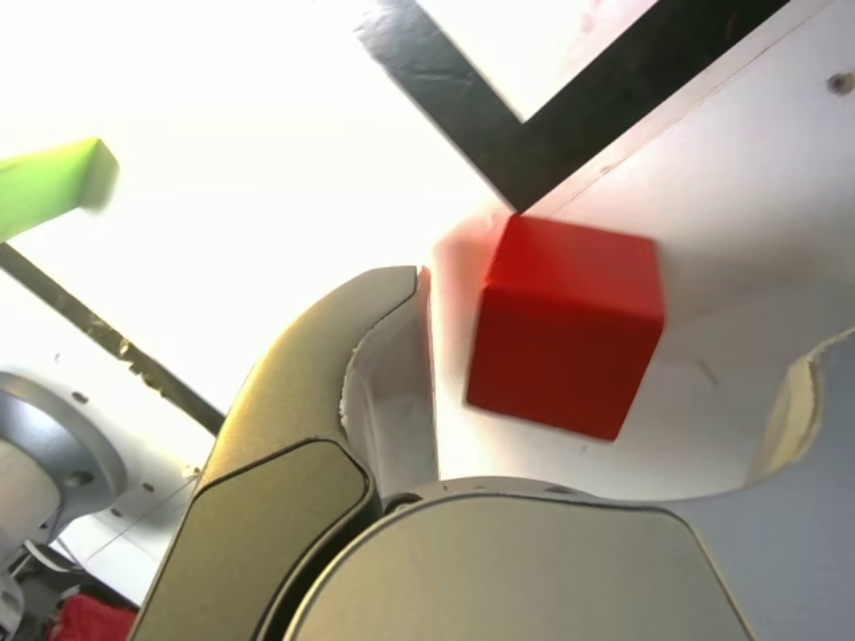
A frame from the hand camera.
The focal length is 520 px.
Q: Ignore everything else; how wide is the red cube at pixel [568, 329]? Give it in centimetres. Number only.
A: 3.9
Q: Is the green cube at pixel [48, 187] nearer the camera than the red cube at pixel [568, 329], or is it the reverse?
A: red cube
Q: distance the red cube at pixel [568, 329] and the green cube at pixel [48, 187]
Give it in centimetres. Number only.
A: 17.4
